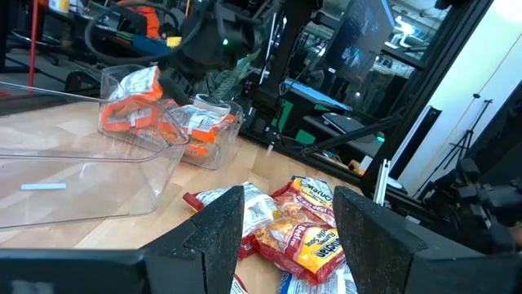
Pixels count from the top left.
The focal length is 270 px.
Find the depth of the orange packet at x=130, y=103. Give it in meters. Answer: I'd say 0.456 m.
Does the end effector need a leftward or rightward shift to align with the orange packet at x=130, y=103? Answer: Left!
